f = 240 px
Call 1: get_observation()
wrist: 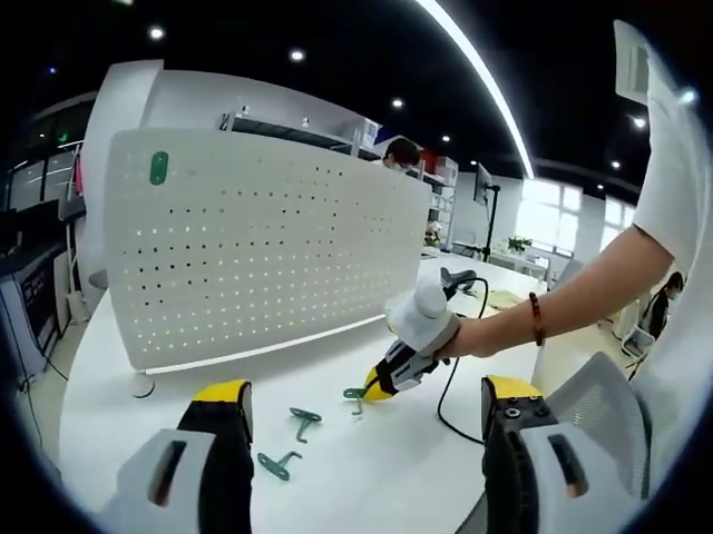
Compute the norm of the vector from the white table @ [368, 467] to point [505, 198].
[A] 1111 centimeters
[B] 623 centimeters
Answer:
[B]
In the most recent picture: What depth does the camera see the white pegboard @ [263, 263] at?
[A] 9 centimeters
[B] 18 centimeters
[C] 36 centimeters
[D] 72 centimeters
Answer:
[C]
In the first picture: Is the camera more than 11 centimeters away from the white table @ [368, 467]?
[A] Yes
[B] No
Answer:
[A]
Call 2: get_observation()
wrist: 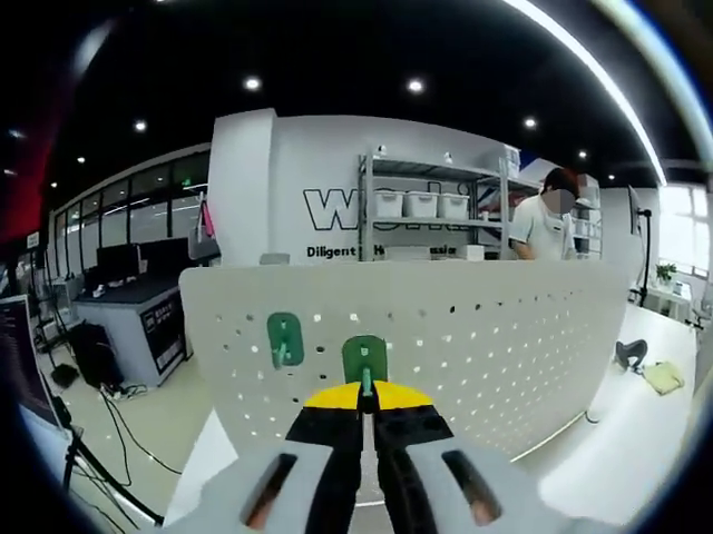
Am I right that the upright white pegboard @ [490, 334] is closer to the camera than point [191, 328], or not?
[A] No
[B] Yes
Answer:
[A]
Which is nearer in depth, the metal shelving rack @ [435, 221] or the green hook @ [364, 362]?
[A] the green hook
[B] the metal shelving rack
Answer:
[A]
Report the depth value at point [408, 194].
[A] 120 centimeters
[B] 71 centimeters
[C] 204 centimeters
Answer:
[C]
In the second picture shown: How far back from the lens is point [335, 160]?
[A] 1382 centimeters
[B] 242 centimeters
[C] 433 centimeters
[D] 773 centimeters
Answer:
[B]
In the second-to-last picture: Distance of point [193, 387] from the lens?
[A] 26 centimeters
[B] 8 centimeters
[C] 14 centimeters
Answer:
[A]
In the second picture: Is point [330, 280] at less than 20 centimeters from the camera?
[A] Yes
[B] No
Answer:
[A]
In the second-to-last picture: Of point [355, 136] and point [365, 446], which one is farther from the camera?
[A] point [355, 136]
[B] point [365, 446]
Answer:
[A]
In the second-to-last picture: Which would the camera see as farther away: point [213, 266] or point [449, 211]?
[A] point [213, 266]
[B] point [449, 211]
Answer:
[B]
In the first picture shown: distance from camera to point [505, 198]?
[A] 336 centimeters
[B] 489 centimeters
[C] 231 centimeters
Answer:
[B]
